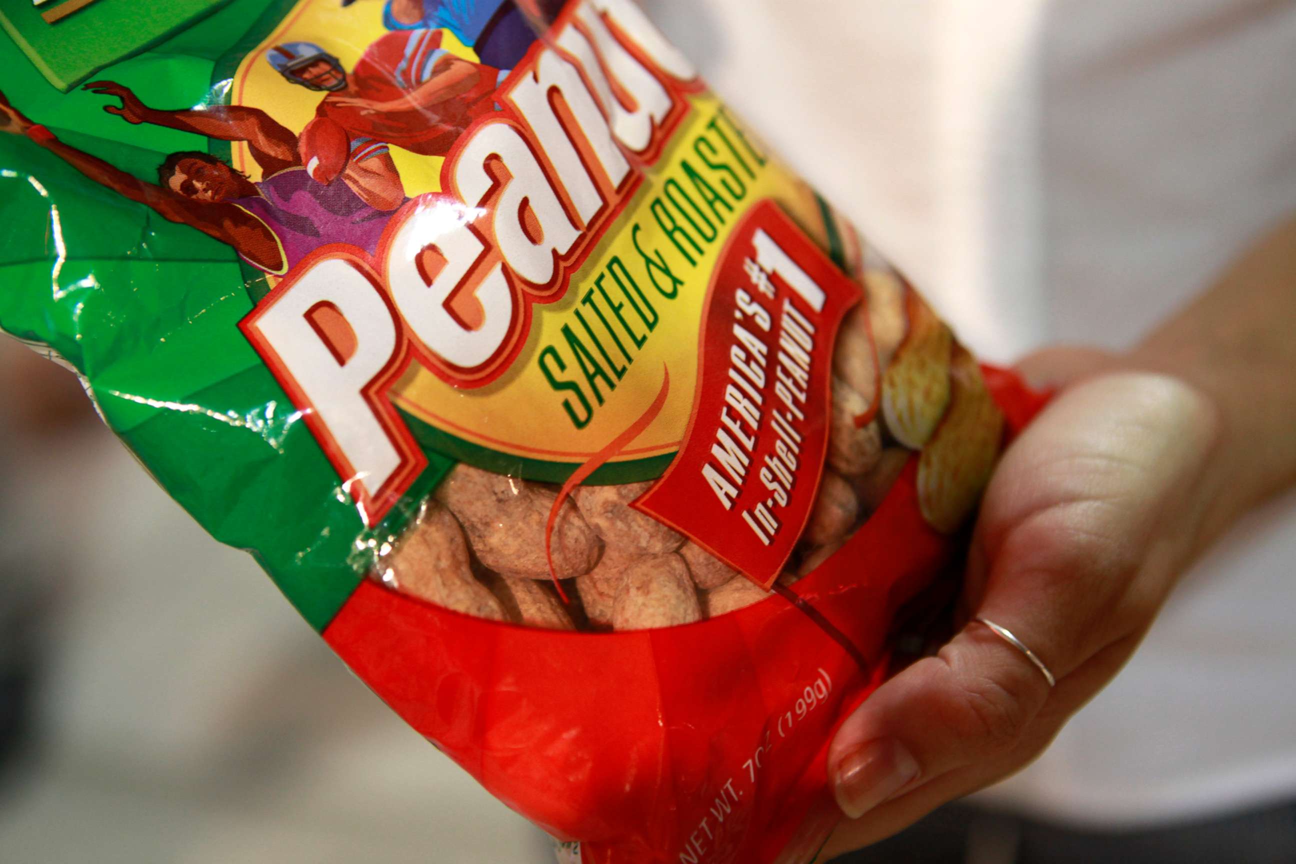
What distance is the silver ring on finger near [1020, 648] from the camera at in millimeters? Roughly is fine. 197 mm
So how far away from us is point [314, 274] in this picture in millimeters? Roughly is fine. 168 mm
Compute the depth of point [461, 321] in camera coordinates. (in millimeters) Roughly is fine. 174 mm
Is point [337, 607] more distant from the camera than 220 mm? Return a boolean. false
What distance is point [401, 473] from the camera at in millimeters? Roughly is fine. 170 mm
